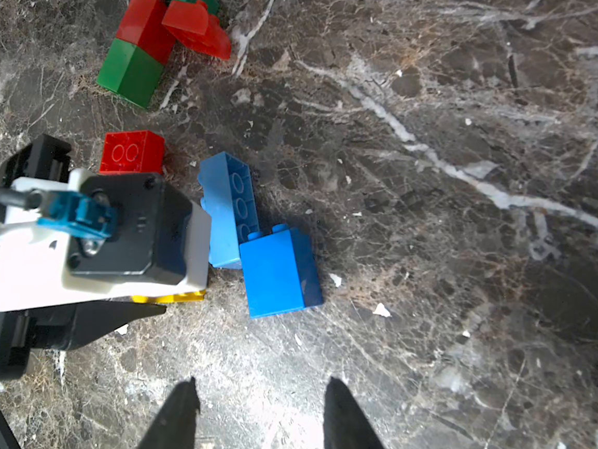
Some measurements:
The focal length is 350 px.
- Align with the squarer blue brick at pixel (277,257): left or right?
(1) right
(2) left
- 1
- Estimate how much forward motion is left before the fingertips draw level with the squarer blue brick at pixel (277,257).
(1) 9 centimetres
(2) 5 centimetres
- 1
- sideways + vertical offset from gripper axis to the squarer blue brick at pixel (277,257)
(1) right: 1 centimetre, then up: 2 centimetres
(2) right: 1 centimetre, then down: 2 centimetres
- 2
